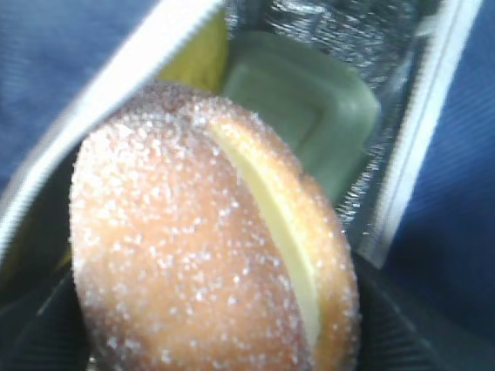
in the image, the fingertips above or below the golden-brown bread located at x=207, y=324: Above.
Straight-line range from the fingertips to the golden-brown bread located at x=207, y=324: 5 cm.
